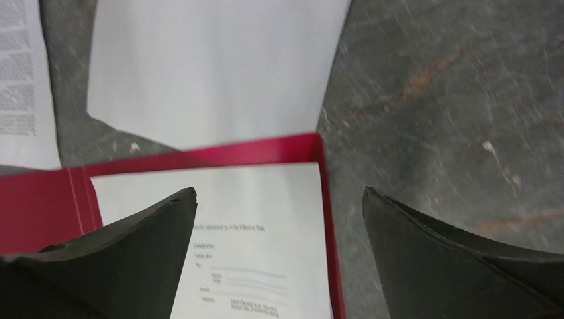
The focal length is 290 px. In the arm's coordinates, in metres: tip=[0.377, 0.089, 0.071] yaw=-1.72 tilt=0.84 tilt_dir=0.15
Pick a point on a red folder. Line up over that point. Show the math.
Red folder: at (50, 211)
Going straight down, the gripper lands at: (303, 177)
Error right in the image ≈ -0.275 m
Error up in the image ≈ -0.050 m
Image right, in the arm's axes = (cos(yaw), sin(yaw)) = (cos(-1.72), sin(-1.72)) = (-0.149, -0.989)
Image up, in the arm's axes = (-sin(yaw), cos(yaw)) = (0.989, -0.149)
Move = error right · image right + error up · image up = -0.275 · (-0.149, -0.989) + (-0.050) · (0.989, -0.149) = (-0.008, 0.279) m
Goal = tip + move = (0.377, 0.089) + (-0.008, 0.279) = (0.369, 0.368) m
Length of the move = √((-0.008)² + 0.279²) = 0.279 m
Lined up before moving (within 0.02 m)? 0.279 ≥ 0.02, so no
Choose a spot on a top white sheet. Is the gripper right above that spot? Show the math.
Top white sheet: at (210, 68)
Going straight down, the gripper lands at: (303, 177)
Error right in the image ≈ -0.074 m
Error up in the image ≈ 0.081 m
Image right, in the arm's axes = (cos(yaw), sin(yaw)) = (cos(-1.72), sin(-1.72)) = (-0.149, -0.989)
Image up, in the arm's axes = (-sin(yaw), cos(yaw)) = (0.989, -0.149)
Move = error right · image right + error up · image up = -0.074 · (-0.149, -0.989) + 0.081 · (0.989, -0.149) = (0.091, 0.061) m
Goal = tip + move = (0.377, 0.089) + (0.091, 0.061) = (0.468, 0.150) m
Length of the move = √(0.091² + 0.061²) = 0.110 m
Lined up (within 0.02 m)? 0.110 ≥ 0.02, so no
